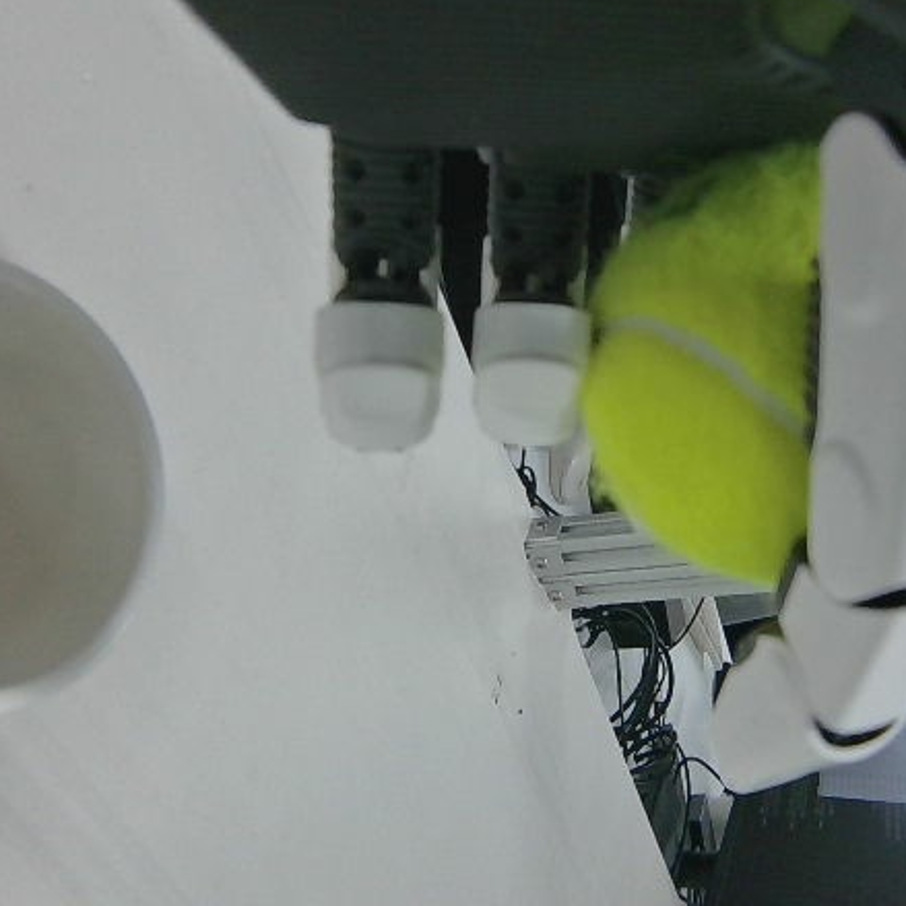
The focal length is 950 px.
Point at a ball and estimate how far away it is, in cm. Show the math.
Position in the image: (710, 424)
Edges: (695, 564), (704, 168)
Size in the image = √((704 − 695)² + (564 − 168)²) = 396 px
Real size ≈ 4.7 cm
Distance from the camera = focal length × real size / size in the image = 950 × 4.7 / 396 = 11.3 cm
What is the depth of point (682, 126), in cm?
9.8
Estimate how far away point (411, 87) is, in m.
0.091
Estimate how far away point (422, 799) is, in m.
0.512
